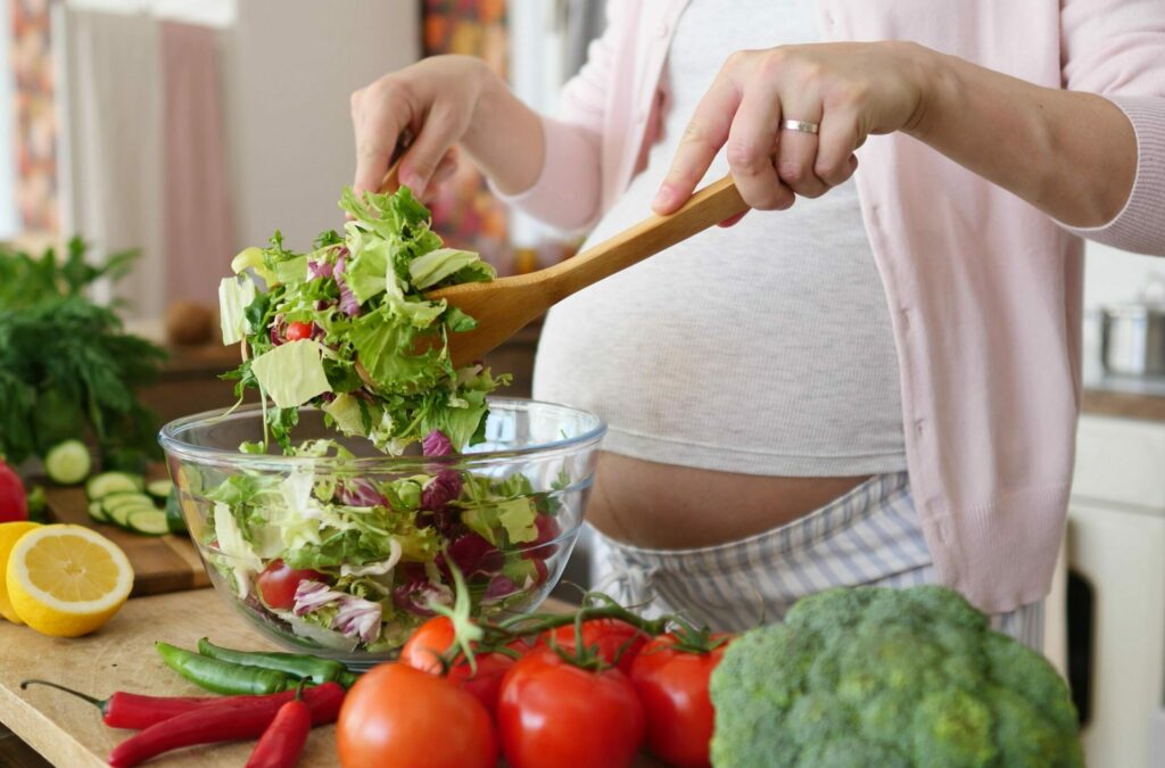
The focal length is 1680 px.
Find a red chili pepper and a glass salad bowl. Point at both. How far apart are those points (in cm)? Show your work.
Red chili pepper: pixel (139, 705), depth ~ 83.7 cm
Glass salad bowl: pixel (380, 523), depth ~ 86.7 cm
Gap in the image plane ~ 14.6 cm
Depth gap = 86.7 - 83.7 = 3.0 cm
Total distance = sqrt(gap in the image plane**2 + depth gap**2) = sqrt(14.6**2 + 3.0**2) = 14.9 cm
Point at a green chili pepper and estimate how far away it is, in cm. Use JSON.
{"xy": [279, 662], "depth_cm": 88.1}
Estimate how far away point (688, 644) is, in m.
0.806
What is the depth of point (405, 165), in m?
1.105
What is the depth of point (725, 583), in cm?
109.6
